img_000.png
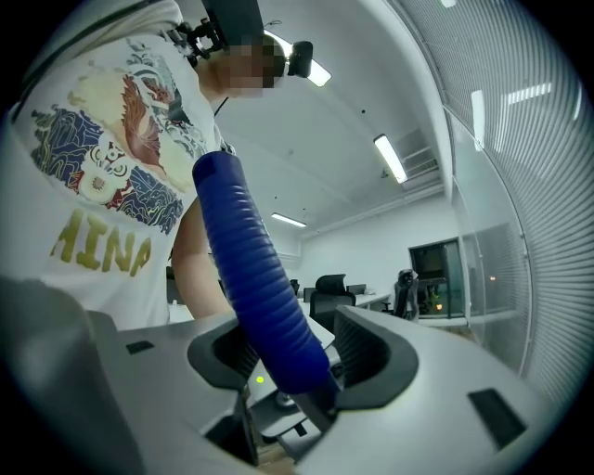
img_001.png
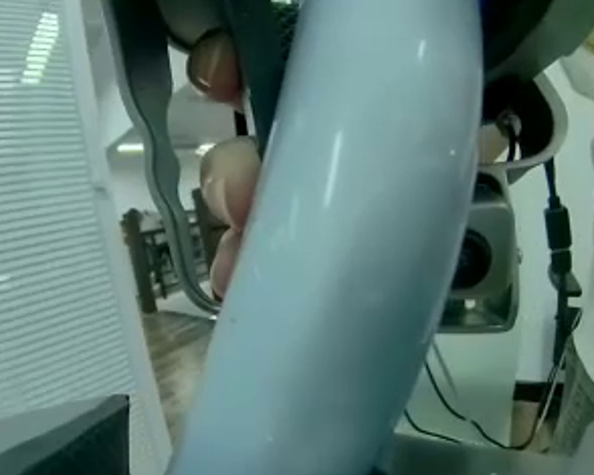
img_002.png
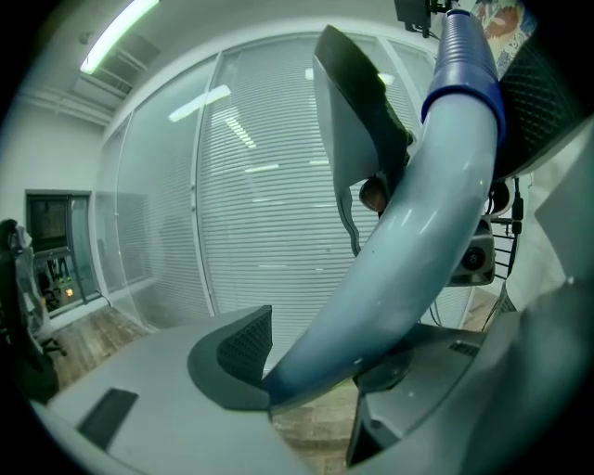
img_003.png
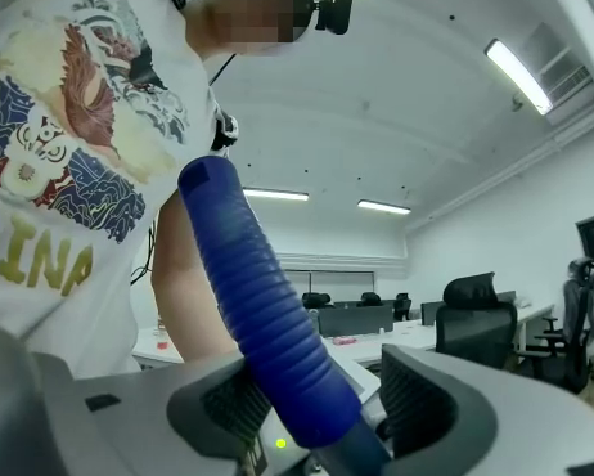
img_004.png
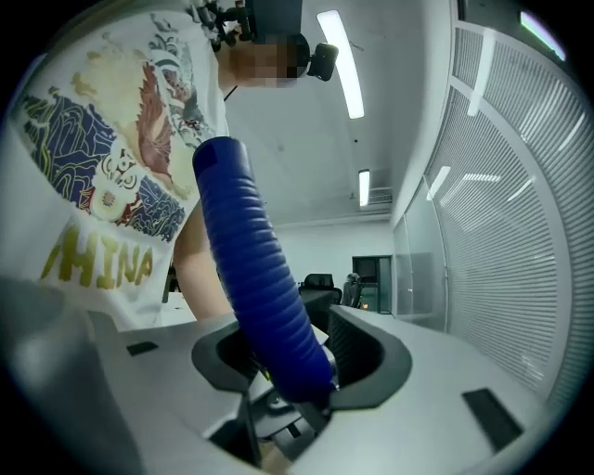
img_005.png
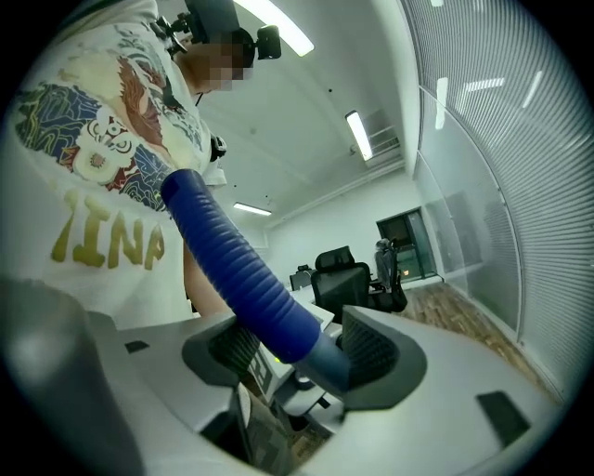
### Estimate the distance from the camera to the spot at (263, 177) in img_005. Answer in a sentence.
It's roughly 3.49 m from the lens.

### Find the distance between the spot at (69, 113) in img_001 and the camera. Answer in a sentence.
I'd say 0.61 m.

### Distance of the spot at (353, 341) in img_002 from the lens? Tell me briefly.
Approximately 0.06 m.

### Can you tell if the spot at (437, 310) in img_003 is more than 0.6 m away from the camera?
yes

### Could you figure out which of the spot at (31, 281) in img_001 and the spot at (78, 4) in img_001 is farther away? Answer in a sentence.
The spot at (78, 4) in img_001 sits farther back.

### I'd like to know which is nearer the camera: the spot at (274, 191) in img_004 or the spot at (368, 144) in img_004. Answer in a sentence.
The spot at (368, 144) in img_004 is the nearer one.

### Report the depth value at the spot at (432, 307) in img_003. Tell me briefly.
Depth: 1.56 m.

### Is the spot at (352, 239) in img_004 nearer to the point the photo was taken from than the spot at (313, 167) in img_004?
no

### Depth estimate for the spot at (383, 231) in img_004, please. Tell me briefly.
Roughly 3.80 m from the viewpoint.

